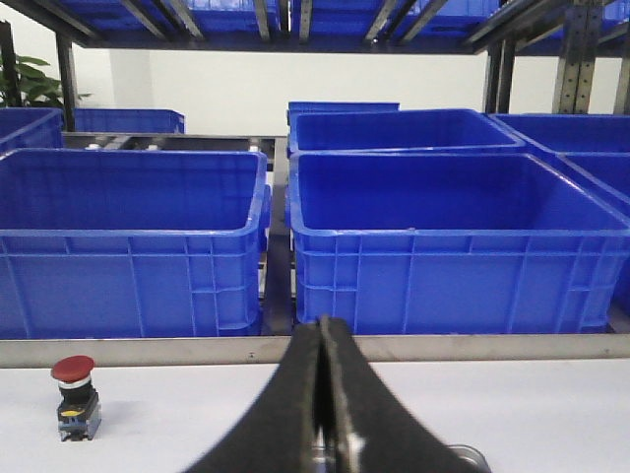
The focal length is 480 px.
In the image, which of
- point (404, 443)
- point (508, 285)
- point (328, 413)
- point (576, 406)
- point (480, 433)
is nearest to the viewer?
point (404, 443)

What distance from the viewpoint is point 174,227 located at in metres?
0.861

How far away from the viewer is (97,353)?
1.974 ft

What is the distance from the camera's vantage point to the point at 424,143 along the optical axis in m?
1.129

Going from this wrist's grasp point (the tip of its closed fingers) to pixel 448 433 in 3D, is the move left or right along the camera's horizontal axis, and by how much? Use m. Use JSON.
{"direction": "right", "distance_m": 0.136}

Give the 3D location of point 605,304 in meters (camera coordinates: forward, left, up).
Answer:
(0.615, -0.369, -0.100)

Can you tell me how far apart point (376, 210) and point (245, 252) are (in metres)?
0.367

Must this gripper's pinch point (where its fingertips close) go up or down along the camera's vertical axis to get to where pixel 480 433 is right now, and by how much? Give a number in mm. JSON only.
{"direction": "down", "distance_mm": 180}

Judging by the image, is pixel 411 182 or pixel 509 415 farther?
pixel 411 182

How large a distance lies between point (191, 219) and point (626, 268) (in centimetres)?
68.0

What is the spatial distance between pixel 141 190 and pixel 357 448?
2.723 feet

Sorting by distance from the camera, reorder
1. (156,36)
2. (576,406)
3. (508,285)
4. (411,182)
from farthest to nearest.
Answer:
(156,36) → (411,182) → (508,285) → (576,406)

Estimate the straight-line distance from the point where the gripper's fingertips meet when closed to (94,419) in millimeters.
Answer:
458

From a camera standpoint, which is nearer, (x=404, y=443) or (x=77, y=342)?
(x=404, y=443)

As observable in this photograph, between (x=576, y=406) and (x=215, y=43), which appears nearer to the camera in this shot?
(x=576, y=406)

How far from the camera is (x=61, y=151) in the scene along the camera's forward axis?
0.805 meters

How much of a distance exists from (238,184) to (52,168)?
0.307 m

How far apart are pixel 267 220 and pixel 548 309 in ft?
1.242

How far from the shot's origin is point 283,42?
2.282 metres

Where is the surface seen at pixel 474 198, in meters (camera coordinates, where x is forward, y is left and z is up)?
(0.867, -0.291, 0.048)

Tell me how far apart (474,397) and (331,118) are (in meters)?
0.714

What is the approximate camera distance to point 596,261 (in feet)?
1.916

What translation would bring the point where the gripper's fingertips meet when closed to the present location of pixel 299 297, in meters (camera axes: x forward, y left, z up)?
(0.501, 0.019, -0.060)

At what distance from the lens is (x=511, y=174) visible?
2.792 feet

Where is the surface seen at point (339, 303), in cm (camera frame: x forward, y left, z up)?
(59.9, -3.4, -9.6)

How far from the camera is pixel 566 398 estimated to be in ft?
1.814

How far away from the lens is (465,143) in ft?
3.613
